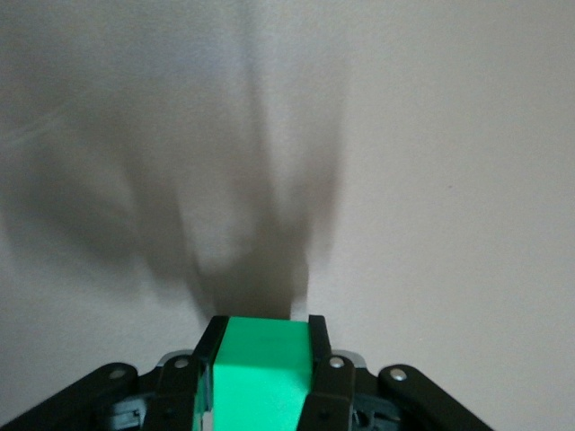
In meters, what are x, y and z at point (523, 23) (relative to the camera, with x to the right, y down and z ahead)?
(0.098, -0.083, 0.146)

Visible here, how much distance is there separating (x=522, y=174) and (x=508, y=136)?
0.022m

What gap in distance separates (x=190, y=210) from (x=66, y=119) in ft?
0.183

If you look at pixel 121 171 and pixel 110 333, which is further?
pixel 110 333

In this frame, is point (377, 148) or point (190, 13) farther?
point (377, 148)

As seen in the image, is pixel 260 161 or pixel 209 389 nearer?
pixel 209 389

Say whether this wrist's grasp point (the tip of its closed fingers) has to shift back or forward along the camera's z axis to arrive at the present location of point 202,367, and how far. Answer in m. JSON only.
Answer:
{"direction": "back", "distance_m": 0.044}

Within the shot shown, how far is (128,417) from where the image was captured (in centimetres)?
10.5

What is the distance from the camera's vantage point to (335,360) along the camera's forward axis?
0.118m

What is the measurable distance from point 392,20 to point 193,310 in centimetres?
15.1

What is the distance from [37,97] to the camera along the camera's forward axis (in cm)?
12.1

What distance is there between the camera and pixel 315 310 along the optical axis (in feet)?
0.579

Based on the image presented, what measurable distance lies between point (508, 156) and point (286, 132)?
0.109 m

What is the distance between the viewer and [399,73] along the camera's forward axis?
0.144m

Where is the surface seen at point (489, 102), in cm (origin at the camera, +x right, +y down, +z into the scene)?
(9.0, -5.3, 15.5)

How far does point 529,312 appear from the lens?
0.657 ft

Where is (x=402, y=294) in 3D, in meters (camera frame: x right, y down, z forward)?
(0.059, 0.039, 0.182)

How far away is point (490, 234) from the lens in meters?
0.178

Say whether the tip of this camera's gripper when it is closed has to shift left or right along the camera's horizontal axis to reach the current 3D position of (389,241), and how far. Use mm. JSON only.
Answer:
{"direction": "right", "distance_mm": 59}

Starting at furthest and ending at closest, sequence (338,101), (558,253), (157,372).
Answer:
(558,253) > (338,101) > (157,372)

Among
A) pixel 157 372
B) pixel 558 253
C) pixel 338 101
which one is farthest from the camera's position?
pixel 558 253

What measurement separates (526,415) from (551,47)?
0.220m

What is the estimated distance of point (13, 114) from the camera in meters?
0.122

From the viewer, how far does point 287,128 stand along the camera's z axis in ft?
0.470

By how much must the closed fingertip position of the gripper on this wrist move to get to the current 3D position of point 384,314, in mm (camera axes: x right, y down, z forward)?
(61, -12, 20)

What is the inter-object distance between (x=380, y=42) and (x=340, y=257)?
95mm

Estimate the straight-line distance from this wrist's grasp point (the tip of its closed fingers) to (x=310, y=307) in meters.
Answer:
0.029
